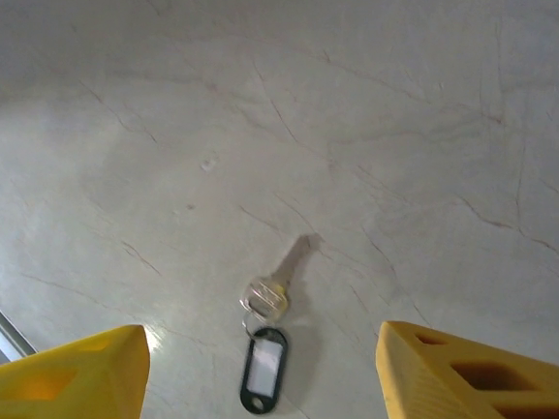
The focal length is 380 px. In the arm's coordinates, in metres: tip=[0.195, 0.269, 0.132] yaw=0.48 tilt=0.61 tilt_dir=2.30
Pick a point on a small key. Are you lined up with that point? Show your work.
Small key: pixel (277, 280)
Where the gripper would land if it went straight down: (297, 292)
Offset right in the picture ~ -0.011 m
Offset up in the picture ~ 0.007 m
Picture right, in the arm's axes = (cos(yaw), sin(yaw)) = (cos(0.48), sin(0.48)) = (0.887, 0.462)
Picture up, in the arm's axes = (-sin(yaw), cos(yaw)) = (-0.462, 0.887)
Move = offset right * picture right + offset up * picture up = -0.011 * (0.887, 0.462) + 0.007 * (-0.462, 0.887) = (-0.013, 0.001) m
Target = tip + move = (0.195, 0.269) + (-0.013, 0.001) = (0.182, 0.270) m
Length of the move = sqrt((-0.013)**2 + 0.001**2) = 0.013 m
Lined up (within 0.02 m)? 0.013 < 0.02, so yes
